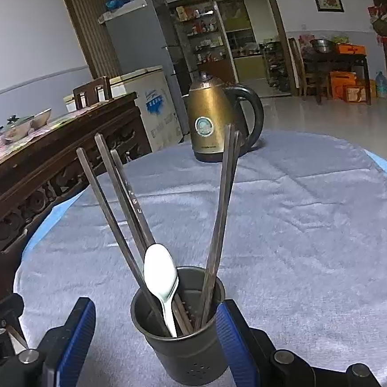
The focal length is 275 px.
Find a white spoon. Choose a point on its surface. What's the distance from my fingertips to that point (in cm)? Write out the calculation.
Where the fingertips would meet: pixel (155, 307), depth ≈ 12.9 cm
White spoon: pixel (161, 274), depth ≈ 23.3 cm
Ahead = object depth - fingertip depth = 23.3 - 12.9 = 10.4 cm
Right of the fingertips ≈ 0.6 cm
Down from the fingertips ≈ 0.0 cm
Total distance = √(ahead² + right² + down²) = √(10.4² + 0.6² + 0.0²) = 10.4 cm
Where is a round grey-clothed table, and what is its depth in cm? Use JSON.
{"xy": [328, 230], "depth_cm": 35.8}
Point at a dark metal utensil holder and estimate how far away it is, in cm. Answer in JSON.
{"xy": [185, 345], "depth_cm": 19.4}
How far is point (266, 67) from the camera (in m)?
3.884
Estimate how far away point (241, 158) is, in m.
0.656
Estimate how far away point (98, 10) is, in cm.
241.6
